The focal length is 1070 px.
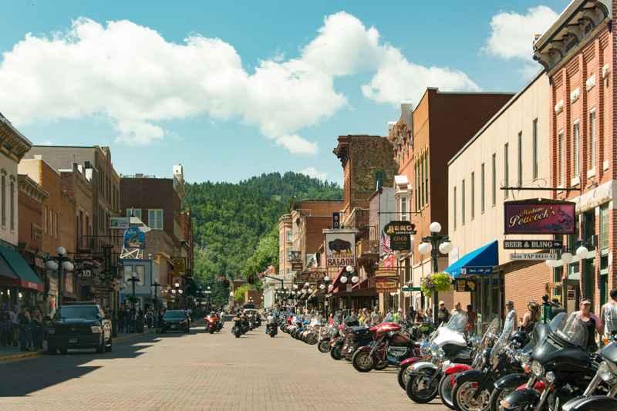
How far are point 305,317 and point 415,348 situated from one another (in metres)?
34.6

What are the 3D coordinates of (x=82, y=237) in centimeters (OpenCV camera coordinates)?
(-1570, 219, 7438)

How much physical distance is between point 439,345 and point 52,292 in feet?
154

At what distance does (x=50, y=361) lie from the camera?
113ft

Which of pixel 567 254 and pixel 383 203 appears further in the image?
pixel 383 203

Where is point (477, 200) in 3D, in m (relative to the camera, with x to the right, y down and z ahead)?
(7.02, -0.22, 44.44)

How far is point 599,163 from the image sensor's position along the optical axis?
27.8 metres

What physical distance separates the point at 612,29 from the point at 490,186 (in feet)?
51.7

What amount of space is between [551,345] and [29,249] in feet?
147

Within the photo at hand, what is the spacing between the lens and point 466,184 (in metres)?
47.0

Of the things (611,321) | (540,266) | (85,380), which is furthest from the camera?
(540,266)

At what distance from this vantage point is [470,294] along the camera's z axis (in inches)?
1957

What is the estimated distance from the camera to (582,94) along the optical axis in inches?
1156

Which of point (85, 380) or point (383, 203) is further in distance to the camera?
point (383, 203)

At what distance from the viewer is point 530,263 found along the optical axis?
36312mm

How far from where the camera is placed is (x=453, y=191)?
166 feet

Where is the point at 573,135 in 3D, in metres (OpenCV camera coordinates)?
(7.58, -2.01, 30.67)

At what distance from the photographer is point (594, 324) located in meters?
18.8

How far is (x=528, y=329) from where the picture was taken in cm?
2144

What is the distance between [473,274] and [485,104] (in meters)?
16.9

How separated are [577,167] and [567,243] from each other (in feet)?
7.18

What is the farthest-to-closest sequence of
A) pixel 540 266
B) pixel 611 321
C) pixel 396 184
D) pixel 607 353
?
pixel 396 184
pixel 540 266
pixel 611 321
pixel 607 353
